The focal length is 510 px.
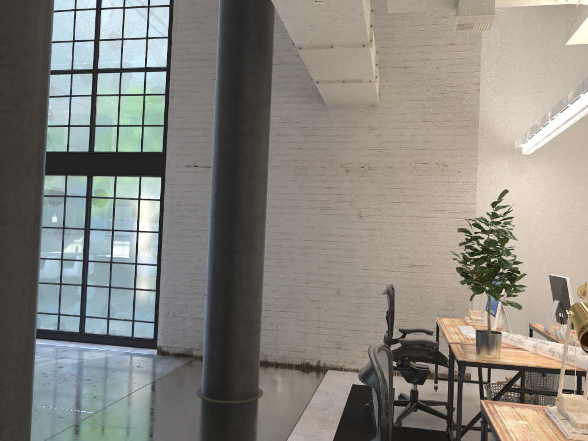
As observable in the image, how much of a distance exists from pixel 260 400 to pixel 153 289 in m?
2.63

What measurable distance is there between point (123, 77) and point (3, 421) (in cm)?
587

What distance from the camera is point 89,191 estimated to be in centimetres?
676

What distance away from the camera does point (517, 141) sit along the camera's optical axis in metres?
5.00

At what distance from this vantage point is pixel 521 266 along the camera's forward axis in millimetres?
5356

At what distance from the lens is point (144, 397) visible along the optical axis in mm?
4513

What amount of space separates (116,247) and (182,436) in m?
3.61

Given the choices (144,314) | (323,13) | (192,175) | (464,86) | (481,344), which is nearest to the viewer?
(481,344)

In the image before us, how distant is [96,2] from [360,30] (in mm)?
4703

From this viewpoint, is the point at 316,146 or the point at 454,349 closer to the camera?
the point at 454,349

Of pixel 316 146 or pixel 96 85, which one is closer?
pixel 316 146

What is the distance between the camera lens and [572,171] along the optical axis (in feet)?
17.3

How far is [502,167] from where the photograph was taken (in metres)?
5.43

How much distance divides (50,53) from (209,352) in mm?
3228

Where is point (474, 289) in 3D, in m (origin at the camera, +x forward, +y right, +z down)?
(3.21, 1.14, 0.39)

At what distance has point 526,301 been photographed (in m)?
5.33

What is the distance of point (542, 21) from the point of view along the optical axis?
540cm

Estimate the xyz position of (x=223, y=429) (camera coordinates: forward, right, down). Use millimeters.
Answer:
(3827, -529, 1510)

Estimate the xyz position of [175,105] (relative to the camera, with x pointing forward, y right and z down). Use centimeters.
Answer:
(623, -144, -150)

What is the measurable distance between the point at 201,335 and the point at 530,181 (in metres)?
4.07

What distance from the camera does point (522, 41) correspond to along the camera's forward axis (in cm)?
543

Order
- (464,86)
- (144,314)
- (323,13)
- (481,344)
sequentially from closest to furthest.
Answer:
(481,344) → (323,13) → (464,86) → (144,314)

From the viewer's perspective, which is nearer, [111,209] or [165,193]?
[165,193]
